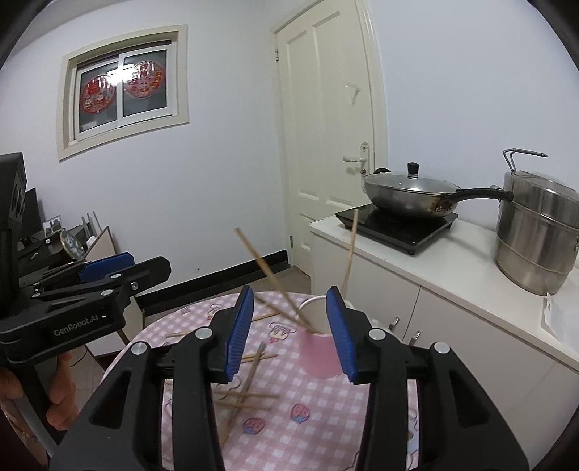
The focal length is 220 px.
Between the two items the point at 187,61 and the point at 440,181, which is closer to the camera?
the point at 440,181

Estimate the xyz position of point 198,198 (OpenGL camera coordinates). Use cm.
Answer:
(-64.5, 27.1, -150.7)

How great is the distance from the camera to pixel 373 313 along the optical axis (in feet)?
1.77

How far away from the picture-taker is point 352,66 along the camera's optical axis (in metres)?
0.86

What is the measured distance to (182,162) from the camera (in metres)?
1.37

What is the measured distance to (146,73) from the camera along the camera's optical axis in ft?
3.46

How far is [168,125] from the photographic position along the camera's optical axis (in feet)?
4.06

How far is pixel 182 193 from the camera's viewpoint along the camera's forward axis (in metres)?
1.44

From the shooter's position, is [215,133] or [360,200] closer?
[360,200]

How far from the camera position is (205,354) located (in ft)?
0.23

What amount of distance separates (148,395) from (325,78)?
140.7 centimetres

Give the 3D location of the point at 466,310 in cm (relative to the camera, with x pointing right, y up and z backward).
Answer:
(33.6, -14.0, -30.4)

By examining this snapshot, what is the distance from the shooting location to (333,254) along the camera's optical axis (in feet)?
2.09

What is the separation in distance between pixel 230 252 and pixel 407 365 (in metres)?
1.78

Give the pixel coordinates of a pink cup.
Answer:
(320, 353)

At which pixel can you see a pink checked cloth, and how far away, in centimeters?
(318,417), 22.7 centimeters

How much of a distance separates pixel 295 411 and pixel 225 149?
62.57 inches

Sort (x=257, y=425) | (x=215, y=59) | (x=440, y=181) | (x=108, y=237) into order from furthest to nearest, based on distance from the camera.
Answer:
(x=215, y=59) > (x=108, y=237) > (x=440, y=181) > (x=257, y=425)

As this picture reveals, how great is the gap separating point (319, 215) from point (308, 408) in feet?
4.31
